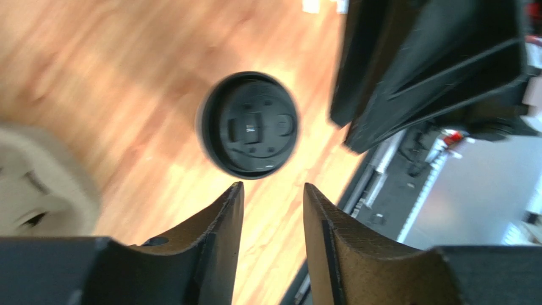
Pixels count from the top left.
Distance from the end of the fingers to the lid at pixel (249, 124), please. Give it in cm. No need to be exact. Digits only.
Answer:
8
